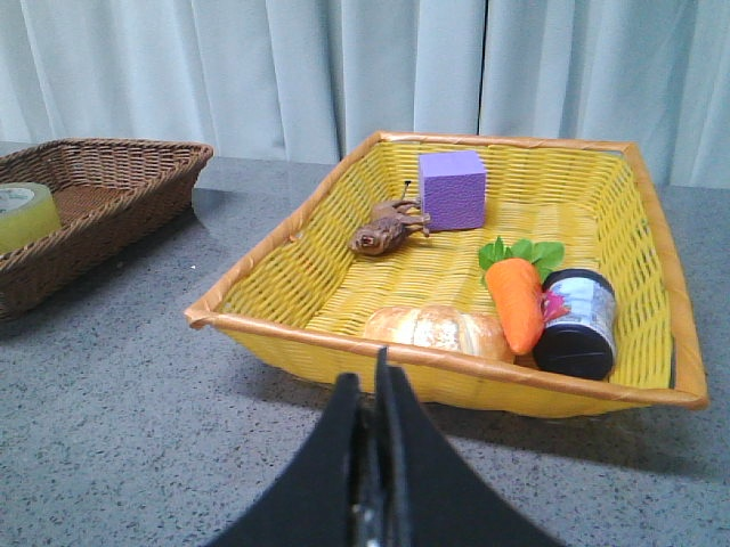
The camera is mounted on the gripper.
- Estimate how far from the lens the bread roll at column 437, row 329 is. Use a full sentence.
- The camera is separated from the bread roll at column 437, row 329 by 331 mm.
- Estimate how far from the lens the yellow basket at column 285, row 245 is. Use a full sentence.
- The camera is separated from the yellow basket at column 285, row 245 by 457 mm.
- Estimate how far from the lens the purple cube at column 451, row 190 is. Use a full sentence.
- The camera is separated from the purple cube at column 451, row 190 by 543 mm.
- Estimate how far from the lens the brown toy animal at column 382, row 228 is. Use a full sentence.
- The camera is separated from the brown toy animal at column 382, row 228 by 516 mm.
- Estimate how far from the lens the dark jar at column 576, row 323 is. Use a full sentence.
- The camera is separated from the dark jar at column 576, row 323 by 343 mm.
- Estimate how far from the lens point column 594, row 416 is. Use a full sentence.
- The camera is separated from point column 594, row 416 by 348 mm.
